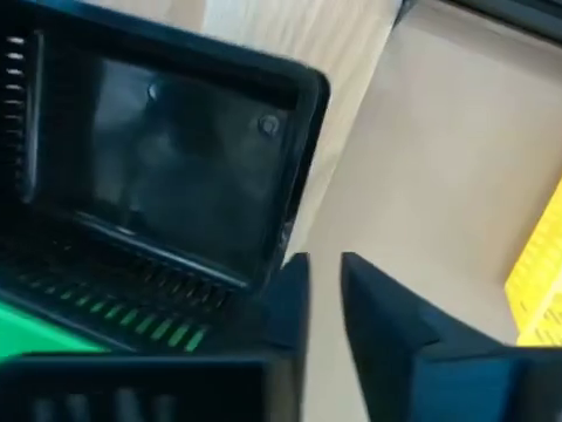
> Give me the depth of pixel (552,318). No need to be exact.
23 centimeters
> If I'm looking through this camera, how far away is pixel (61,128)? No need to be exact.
23 centimeters
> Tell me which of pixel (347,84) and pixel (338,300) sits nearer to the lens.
pixel (347,84)
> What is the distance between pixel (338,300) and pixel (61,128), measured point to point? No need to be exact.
21 centimeters
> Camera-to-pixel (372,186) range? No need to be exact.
25 centimeters
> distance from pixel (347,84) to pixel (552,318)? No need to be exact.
19 centimeters
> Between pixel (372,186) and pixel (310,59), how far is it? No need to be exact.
10 centimeters
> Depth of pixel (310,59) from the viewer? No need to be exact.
19 centimeters
